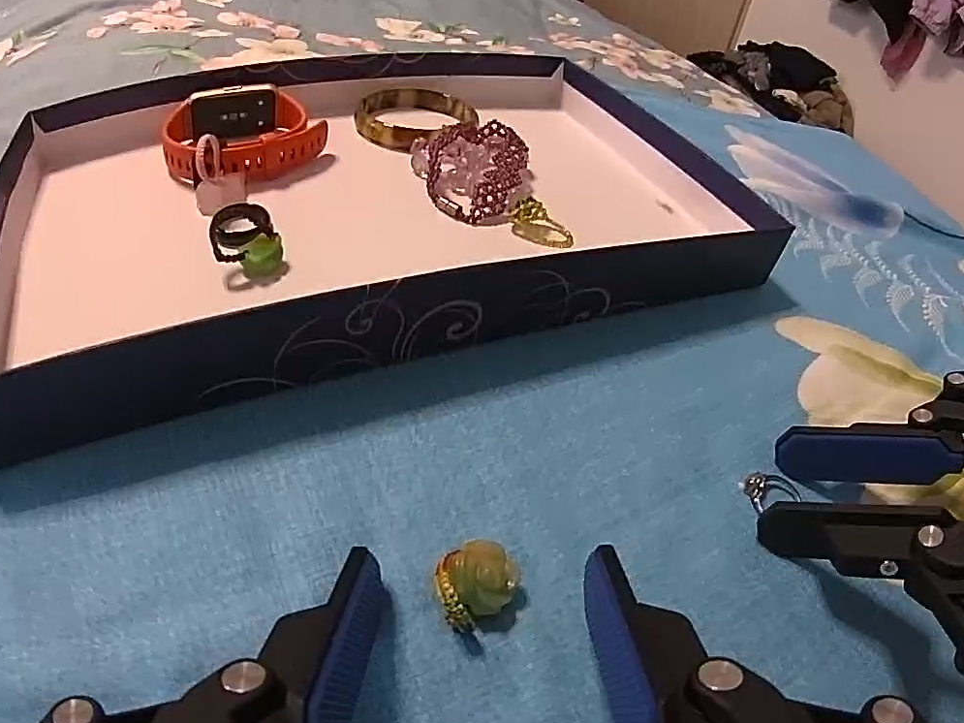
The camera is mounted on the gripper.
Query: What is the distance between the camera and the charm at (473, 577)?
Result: 124mm
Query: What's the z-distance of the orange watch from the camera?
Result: 208mm
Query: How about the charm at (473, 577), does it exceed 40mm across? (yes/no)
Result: no
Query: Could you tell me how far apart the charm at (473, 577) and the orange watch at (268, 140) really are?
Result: 185mm
